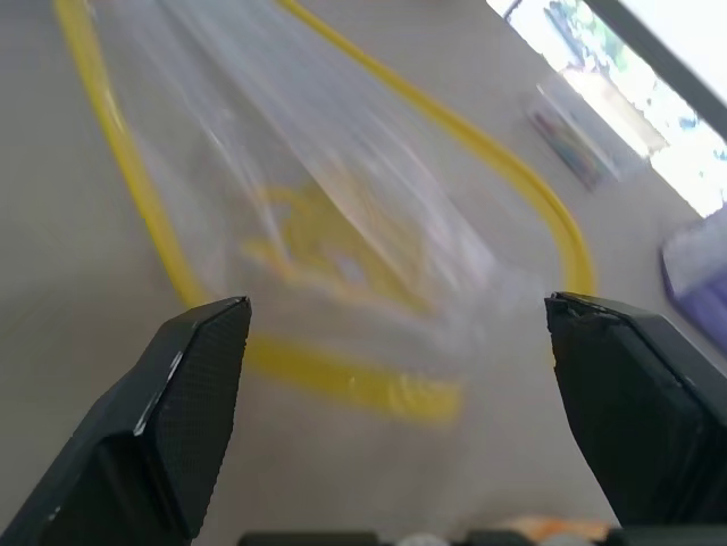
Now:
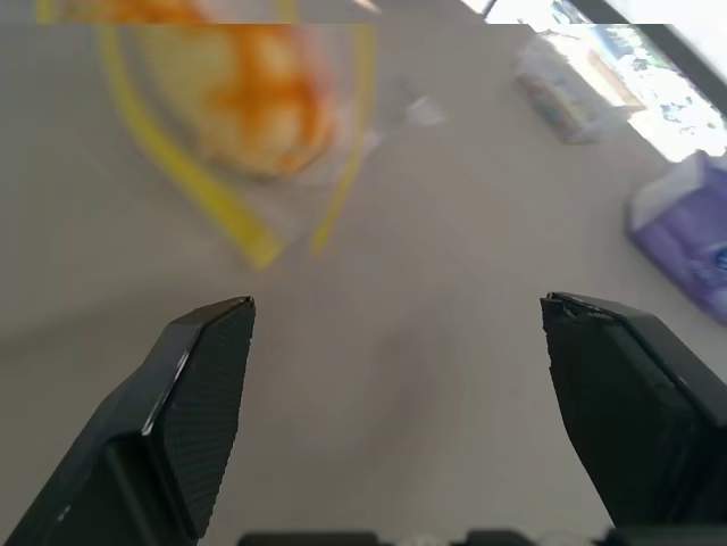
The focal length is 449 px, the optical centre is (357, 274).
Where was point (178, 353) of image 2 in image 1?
on the gripper
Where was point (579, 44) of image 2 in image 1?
[594, 79]
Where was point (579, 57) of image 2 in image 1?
[595, 93]
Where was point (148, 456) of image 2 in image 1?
on the gripper
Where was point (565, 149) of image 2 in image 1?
[589, 197]
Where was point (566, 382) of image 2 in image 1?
on the gripper
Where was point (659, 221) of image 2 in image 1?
[709, 288]
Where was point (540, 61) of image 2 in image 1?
[554, 97]
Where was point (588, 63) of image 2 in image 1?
[604, 99]
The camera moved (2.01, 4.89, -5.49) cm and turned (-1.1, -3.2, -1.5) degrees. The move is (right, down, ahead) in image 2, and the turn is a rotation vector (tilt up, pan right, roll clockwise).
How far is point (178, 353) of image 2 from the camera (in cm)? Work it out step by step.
Same point in image 1: it moves with the camera, so can't triangulate
Depth by eye ≈ 6.9 cm
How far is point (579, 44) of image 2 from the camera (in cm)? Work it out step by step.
Same point in image 1: (594, 79)
Lens distortion: small
Without the rotation = (594, 79) rotated by (1.1, 3.2, 1.5) degrees = (635, 69)
Shift in x = 635 - 579 = 56 px
Pixels from centre = 635 - 357 = 278 px
Depth = (focal length · move right - pixels from centre · move ahead) / shift = (449 · 2.01 - 278 · (-5.49)) / 56 = (902.49 - (-1526.22)) / 56 = 2428.71 / 56 = 43.4 cm
